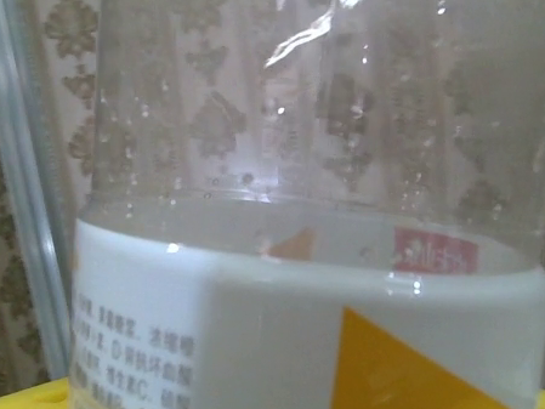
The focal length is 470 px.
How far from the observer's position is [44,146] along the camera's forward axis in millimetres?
532

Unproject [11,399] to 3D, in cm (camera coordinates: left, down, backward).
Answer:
(4.3, 3.2, -7.4)

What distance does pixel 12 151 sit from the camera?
0.508 m

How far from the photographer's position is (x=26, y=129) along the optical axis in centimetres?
51.3

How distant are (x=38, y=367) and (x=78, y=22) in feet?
1.290

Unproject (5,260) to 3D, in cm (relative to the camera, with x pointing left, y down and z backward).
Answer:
(28.7, 6.0, -48.8)

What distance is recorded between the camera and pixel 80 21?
0.520 meters

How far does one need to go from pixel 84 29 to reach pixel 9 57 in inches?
3.43

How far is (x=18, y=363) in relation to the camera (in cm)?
48.6

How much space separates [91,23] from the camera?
52.0 centimetres

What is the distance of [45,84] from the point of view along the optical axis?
1.741ft

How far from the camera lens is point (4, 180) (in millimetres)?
504

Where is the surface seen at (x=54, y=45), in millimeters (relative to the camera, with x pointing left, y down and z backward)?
(248, -181, -524)

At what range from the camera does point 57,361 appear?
1.769 ft
